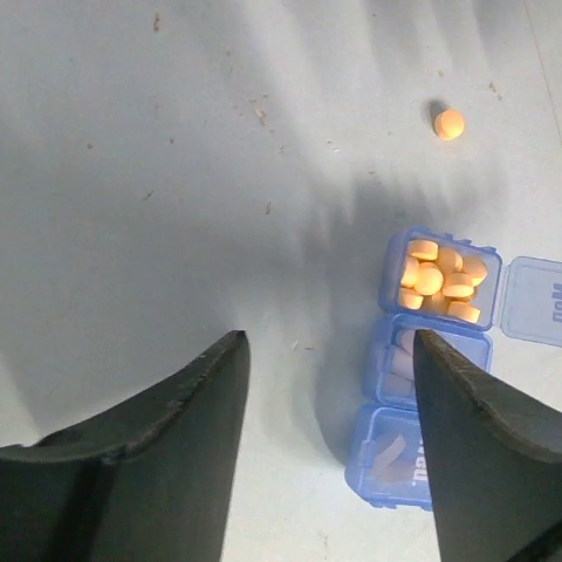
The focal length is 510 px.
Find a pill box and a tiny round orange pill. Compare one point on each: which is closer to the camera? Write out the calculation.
Pill box: pixel (384, 468), depth ≈ 15.7 cm
Tiny round orange pill: pixel (450, 123), depth ≈ 18.4 cm
Compare the depths: 15.7 < 18.4
Closer to the camera: pill box
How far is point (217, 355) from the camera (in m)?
0.12
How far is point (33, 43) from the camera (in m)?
0.13
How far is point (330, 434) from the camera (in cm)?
16.6
